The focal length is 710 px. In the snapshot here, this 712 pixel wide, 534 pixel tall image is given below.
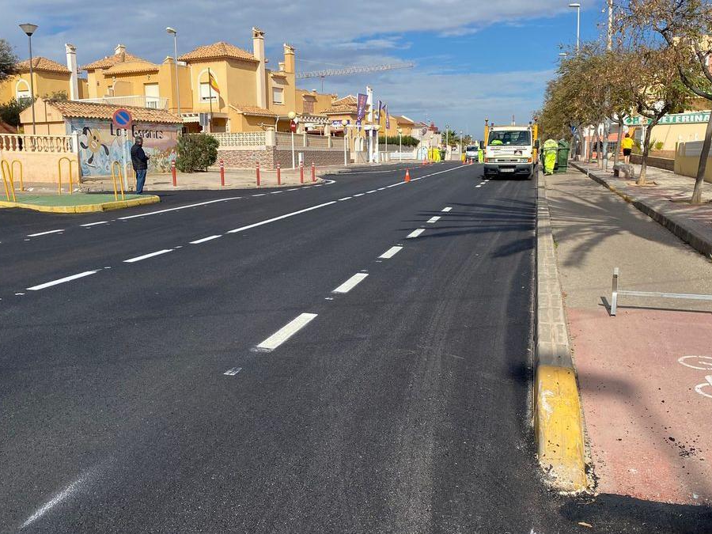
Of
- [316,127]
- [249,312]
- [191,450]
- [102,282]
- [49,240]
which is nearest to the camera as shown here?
[191,450]

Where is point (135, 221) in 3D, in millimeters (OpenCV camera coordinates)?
(-4905, -1004, 15917)

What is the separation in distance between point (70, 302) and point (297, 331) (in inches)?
107

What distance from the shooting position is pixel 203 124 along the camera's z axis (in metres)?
48.3

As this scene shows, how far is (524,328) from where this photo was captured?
6.58 metres

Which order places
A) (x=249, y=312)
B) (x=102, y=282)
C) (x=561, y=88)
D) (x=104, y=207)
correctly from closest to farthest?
(x=249, y=312) < (x=102, y=282) < (x=104, y=207) < (x=561, y=88)

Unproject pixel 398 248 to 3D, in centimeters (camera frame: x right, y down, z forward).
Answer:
(69, -30, 1156)

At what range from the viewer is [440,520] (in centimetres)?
325

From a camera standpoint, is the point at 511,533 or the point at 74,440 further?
the point at 74,440

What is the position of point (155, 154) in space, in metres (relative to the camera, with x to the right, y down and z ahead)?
(-11.47, -6.42, 40.87)

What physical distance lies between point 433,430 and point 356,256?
6610mm

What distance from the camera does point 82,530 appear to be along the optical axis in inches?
124

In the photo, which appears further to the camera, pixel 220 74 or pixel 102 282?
pixel 220 74

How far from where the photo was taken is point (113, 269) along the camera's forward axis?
9.57 metres

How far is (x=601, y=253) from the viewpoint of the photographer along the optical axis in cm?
1085

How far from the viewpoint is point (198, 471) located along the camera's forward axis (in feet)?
12.1

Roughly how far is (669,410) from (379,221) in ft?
37.9

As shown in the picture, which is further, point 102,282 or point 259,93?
point 259,93

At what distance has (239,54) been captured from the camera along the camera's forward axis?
193 ft

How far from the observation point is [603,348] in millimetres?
5785

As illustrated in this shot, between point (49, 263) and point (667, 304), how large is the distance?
8.03m

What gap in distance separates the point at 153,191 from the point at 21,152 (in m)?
6.59

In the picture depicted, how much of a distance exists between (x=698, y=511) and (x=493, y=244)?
9041 millimetres
